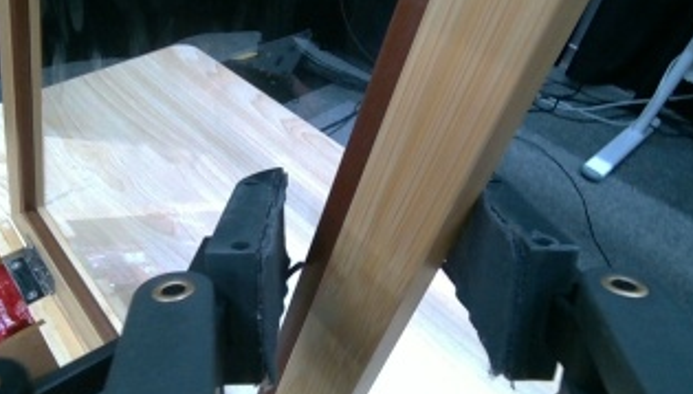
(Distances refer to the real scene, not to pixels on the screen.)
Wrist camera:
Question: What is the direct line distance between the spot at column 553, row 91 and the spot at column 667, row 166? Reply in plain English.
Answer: Approximately 47 cm.

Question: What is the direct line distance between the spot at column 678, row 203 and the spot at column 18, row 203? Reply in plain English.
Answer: Approximately 170 cm.

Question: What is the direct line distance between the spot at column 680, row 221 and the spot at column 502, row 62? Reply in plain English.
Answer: Approximately 165 cm.

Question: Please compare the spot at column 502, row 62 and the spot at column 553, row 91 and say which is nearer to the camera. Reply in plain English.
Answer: It looks like the spot at column 502, row 62 is nearer.

